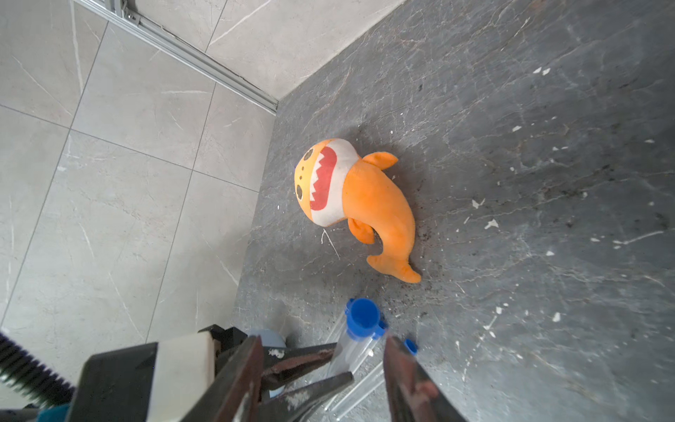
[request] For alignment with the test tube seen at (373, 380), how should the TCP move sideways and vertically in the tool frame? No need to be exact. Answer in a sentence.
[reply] Lining up the fingers on the test tube seen at (373, 380) means moving them 57 mm to the right and 208 mm down.
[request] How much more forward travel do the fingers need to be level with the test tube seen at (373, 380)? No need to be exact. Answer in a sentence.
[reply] In the gripper's forward direction, the gap from the tips to the test tube seen at (373, 380) measures 107 mm.
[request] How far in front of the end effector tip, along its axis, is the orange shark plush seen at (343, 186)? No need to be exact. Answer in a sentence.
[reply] Ignoring sideways offset, the orange shark plush seen at (343, 186) is ahead of the fingertips along the approach axis by 215 mm.
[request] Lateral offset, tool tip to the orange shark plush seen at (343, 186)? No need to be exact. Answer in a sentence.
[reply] The arm's lateral step to align the jaws with the orange shark plush seen at (343, 186) is 20 mm to the right.
